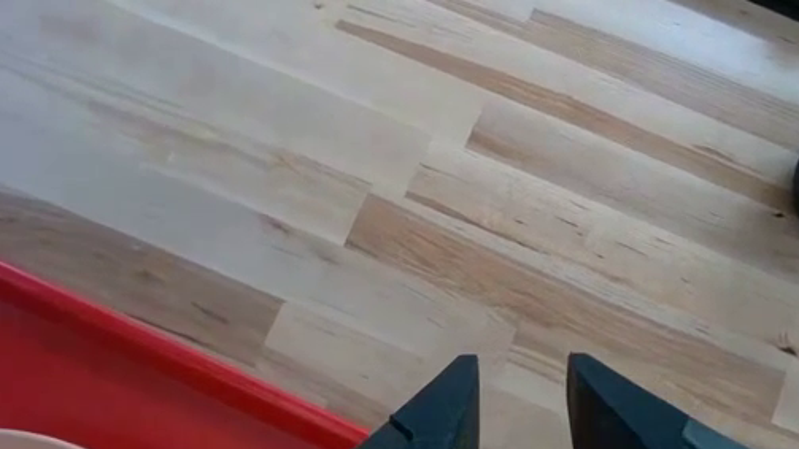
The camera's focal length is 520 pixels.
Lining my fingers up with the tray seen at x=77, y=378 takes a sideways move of 245 mm left.
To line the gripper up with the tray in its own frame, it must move 98 mm down.
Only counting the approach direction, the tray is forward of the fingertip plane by 164 mm.
